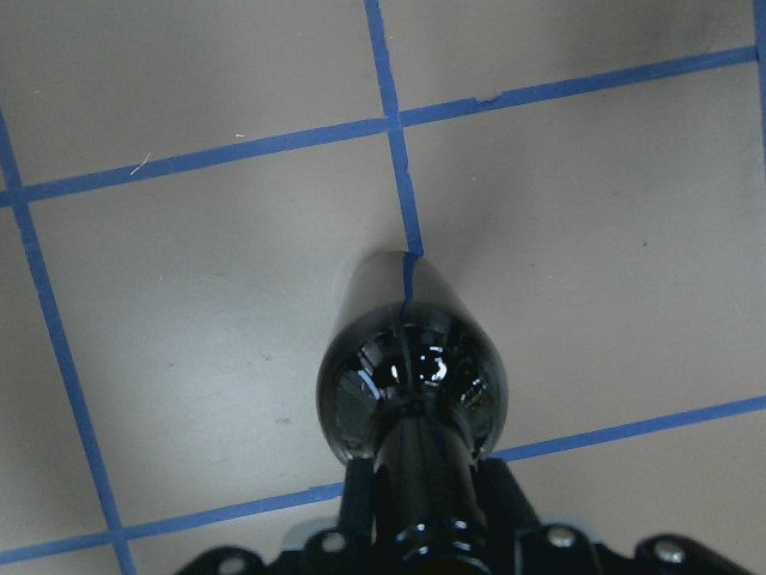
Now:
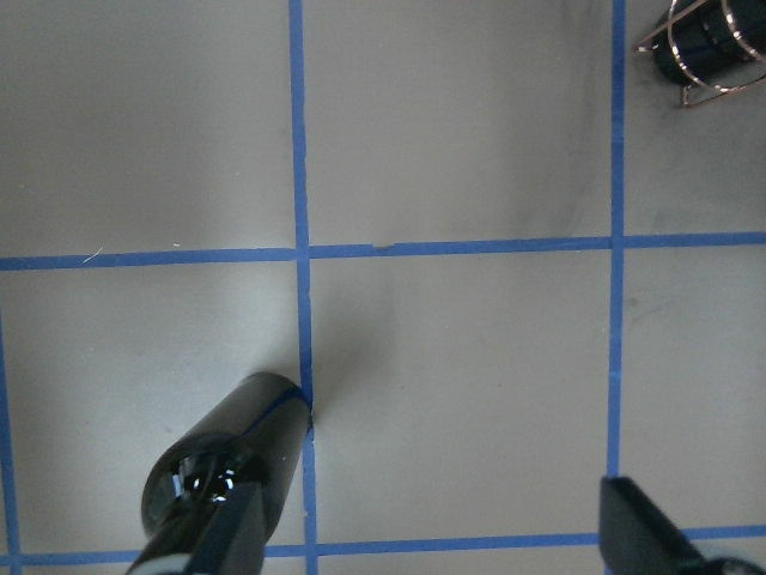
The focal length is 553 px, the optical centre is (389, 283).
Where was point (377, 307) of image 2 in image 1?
[491, 173]
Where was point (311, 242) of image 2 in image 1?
[402, 107]
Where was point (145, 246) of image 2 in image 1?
[202, 142]
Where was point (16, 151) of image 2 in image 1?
[21, 47]
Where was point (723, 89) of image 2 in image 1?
out of view
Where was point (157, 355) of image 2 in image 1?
[239, 272]
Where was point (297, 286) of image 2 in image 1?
[393, 163]
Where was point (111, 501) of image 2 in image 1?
[215, 450]
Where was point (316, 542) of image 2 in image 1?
hidden
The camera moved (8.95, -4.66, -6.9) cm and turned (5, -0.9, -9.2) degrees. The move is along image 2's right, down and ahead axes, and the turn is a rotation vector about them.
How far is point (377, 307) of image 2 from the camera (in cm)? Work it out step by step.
Match in image 1: (491, 173)
Lens distortion: small
With the camera's turn undone = (491, 173) rotated by (-5, 0.9, 9.2) degrees = (511, 240)
Disparity in x = 511 − 377 = 134 px
Pixels from centre = 511 − 389 = 122 px
Depth = (focal length × move right − pixels from centre × move ahead) ÷ disparity = (553 × 8.95 − 122 × (-6.9)) ÷ 134 = (4949.35 − (-841.8)) ÷ 134 = 5791.15 ÷ 134 = 43.2 cm
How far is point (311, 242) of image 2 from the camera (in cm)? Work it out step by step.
Match in image 1: (402, 107)
Lens distortion: small
With the camera's turn undone = (402, 107) rotated by (-5, 0.9, 9.2) degrees = (434, 163)
Disparity in x = 434 − 311 = 123 px
Pixels from centre = 434 − 389 = 45 px
Depth = (focal length × move right − pixels from centre × move ahead) ÷ disparity = (553 × 8.95 − 45 × (-6.9)) ÷ 123 = (4949.35 − (-310.5)) ÷ 123 = 5259.85 ÷ 123 = 42.8 cm
